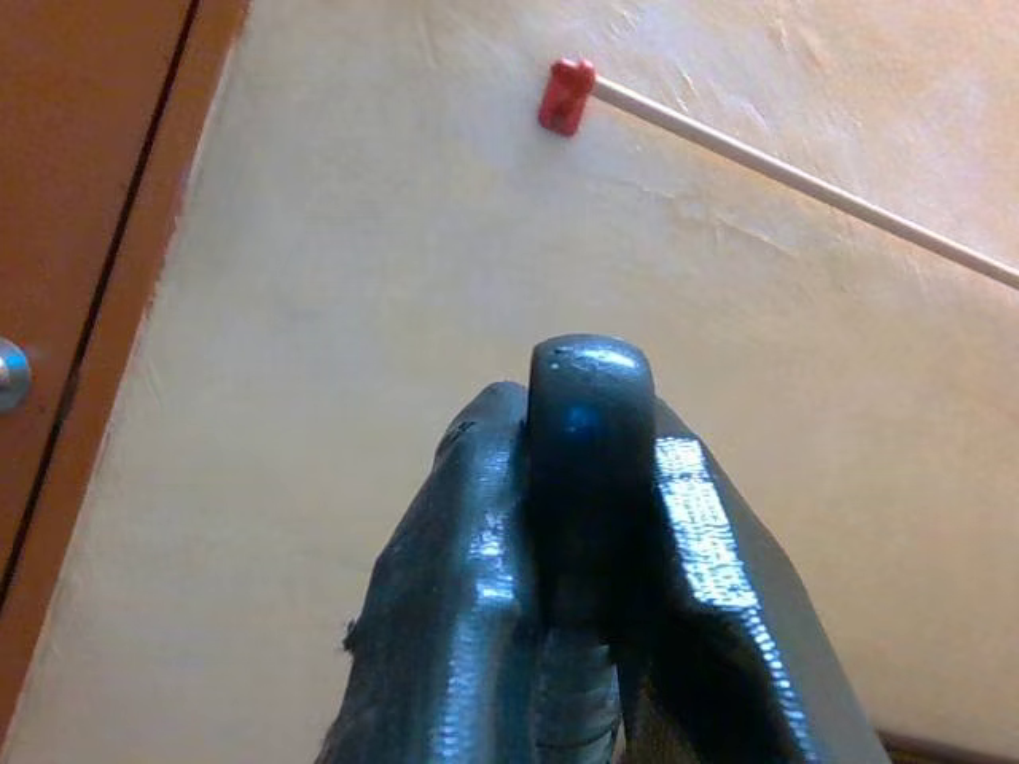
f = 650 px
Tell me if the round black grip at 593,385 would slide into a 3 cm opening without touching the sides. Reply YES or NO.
YES
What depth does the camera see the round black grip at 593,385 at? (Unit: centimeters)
6.9 cm
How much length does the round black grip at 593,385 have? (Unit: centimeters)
3.3 cm
